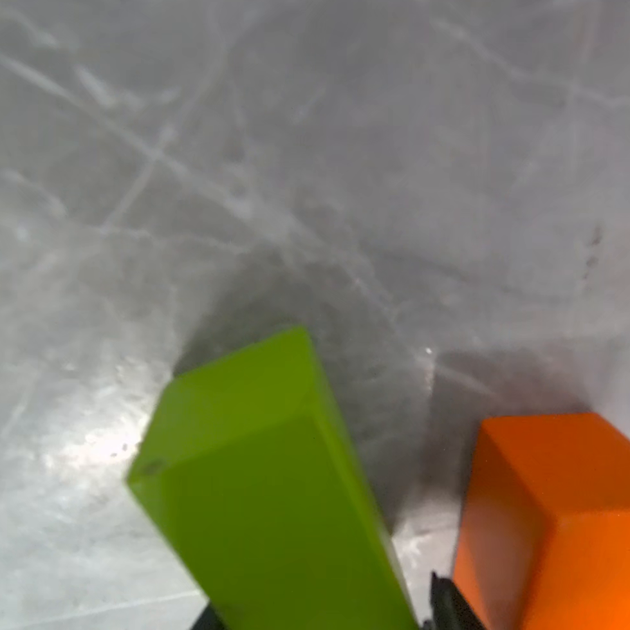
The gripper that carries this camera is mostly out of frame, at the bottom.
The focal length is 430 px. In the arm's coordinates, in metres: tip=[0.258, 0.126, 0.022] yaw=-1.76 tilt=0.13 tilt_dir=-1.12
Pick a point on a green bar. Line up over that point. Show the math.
Green bar: pixel (262, 488)
Spot straight below the gripper: (319, 607)
Error right in the image ~ -0.010 m
Error up in the image ~ 0.042 m
Image right, in the arm's axes = (cos(yaw), sin(yaw)) = (cos(-1.76), sin(-1.76)) = (-0.188, -0.982)
Image up, in the arm's axes = (-sin(yaw), cos(yaw)) = (0.982, -0.188)
Move = error right * image right + error up * image up = -0.010 * (-0.188, -0.982) + 0.042 * (0.982, -0.188) = (0.043, 0.002) m
New position = tip + move = (0.258, 0.126) + (0.043, 0.002) = (0.301, 0.128) m
Length of the move = sqrt(0.043**2 + 0.002**2) = 0.043 m
Lined up already (within 0.02 m)? 0.043 >= 0.02, so no
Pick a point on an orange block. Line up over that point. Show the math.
Orange block: pixel (564, 556)
Spot straight below the gripper: (319, 607)
Error right in the image ~ 0.041 m
Error up in the image ~ 0.024 m
Image right, in the arm's axes = (cos(yaw), sin(yaw)) = (cos(-1.76), sin(-1.76)) = (-0.188, -0.982)
Image up, in the arm's axes = (-sin(yaw), cos(yaw)) = (0.982, -0.188)
Move = error right * image right + error up * image up = 0.041 * (-0.188, -0.982) + 0.024 * (0.982, -0.188) = (0.016, -0.045) m
New position = tip + move = (0.258, 0.126) + (0.016, -0.045) = (0.274, 0.081) m
Length of the move = sqrt(0.016**2 + (-0.045)**2) = 0.048 m
Lined up already (within 0.02 m)? 0.048 >= 0.02, so no
